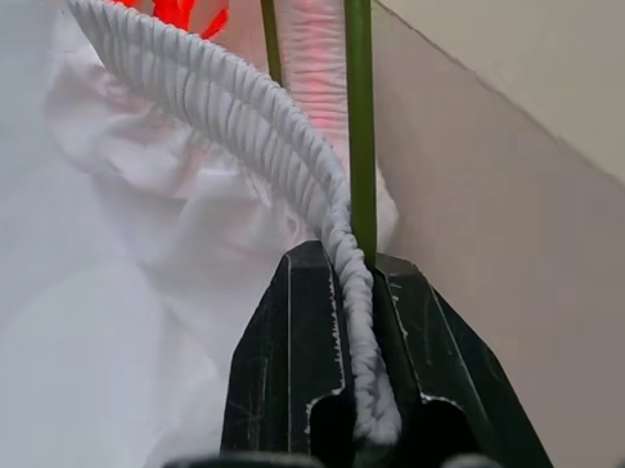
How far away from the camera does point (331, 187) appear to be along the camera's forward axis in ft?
0.278

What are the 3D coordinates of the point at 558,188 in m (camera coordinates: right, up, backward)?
(0.128, 0.024, -0.267)

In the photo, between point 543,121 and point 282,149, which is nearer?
point 282,149

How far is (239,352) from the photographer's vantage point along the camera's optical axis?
0.065 metres

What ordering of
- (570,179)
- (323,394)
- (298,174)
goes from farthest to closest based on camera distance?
(570,179) → (298,174) → (323,394)

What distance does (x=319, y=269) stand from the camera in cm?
7.3

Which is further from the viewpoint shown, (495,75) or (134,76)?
(495,75)

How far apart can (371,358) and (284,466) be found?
2.1 centimetres

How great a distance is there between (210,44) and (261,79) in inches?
0.54

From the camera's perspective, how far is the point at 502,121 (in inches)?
10.86

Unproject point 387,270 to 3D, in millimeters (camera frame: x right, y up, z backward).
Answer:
(11, -5, -74)

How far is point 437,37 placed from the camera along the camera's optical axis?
289 millimetres

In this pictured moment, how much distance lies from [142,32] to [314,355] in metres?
0.080

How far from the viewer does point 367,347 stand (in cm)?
6.7

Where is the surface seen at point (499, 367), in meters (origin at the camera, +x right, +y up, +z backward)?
(0.025, -0.017, -0.067)

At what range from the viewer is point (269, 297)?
70 mm

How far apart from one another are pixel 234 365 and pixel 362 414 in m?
0.017

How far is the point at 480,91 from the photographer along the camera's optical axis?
28.0cm

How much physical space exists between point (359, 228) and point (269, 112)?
0.033 meters

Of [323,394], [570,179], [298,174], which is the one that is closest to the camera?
[323,394]

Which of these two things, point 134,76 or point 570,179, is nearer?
point 134,76

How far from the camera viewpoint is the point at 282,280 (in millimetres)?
71

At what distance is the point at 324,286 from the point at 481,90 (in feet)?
0.803
